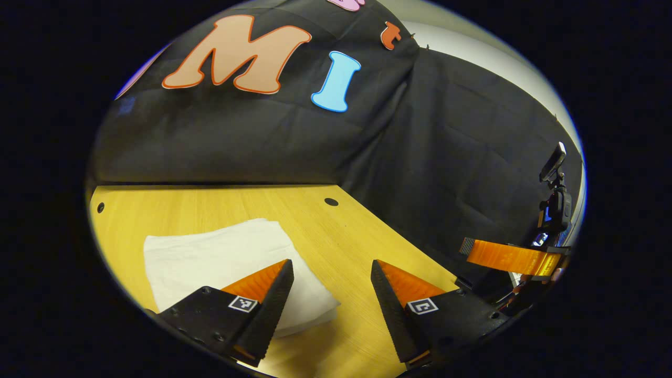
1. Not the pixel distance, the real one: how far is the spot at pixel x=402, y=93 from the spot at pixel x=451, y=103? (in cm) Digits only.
24.1
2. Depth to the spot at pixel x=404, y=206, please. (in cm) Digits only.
82.0
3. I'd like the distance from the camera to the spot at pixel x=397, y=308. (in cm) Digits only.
7.2
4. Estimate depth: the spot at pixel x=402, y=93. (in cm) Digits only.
60.5
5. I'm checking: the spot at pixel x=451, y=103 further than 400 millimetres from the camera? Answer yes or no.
Yes.
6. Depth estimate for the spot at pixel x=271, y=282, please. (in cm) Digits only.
10.0
